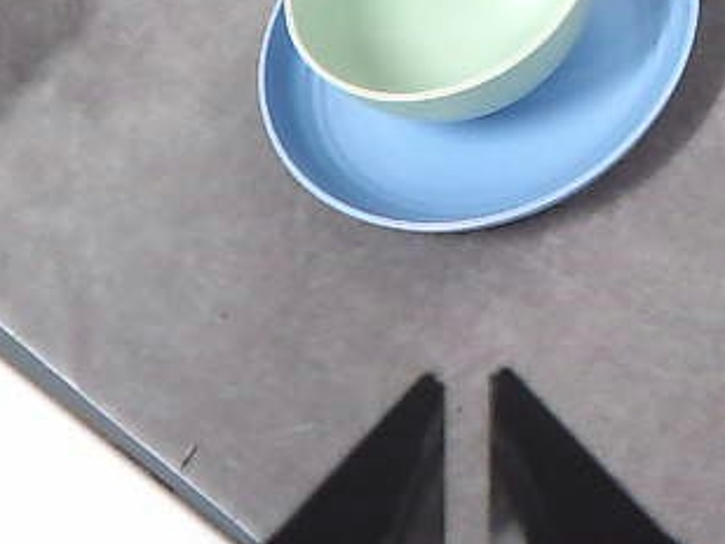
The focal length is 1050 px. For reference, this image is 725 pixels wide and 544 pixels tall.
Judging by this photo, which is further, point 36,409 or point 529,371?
point 36,409

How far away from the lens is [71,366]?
0.488 meters

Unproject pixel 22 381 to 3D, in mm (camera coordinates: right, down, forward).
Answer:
(-149, 47, 494)

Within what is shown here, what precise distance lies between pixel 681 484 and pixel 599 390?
4.3 centimetres

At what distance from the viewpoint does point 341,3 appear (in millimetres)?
467

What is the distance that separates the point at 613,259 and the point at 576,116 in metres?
0.065

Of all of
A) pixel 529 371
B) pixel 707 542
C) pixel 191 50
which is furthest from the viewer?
pixel 191 50

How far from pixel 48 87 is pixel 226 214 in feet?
0.478

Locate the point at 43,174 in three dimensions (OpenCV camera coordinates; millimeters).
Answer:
(-157, -49, 541)

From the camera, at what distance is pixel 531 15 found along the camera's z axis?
449mm

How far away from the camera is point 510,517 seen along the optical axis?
0.104m

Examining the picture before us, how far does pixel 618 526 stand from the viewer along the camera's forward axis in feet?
0.287

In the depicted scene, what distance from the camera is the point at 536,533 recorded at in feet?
0.295

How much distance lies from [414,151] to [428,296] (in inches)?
2.59

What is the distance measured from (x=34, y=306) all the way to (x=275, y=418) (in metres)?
0.142

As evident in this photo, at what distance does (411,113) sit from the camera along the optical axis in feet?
1.374

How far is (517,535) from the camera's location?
0.100 metres

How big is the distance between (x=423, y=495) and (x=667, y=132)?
34.5cm

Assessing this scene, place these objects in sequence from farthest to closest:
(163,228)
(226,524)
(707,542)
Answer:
1. (163,228)
2. (226,524)
3. (707,542)

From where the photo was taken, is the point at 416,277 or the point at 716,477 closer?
the point at 716,477

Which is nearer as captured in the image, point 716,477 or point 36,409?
point 716,477

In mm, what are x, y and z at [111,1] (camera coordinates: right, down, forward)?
(-135, -146, 573)

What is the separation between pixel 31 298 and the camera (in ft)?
1.678
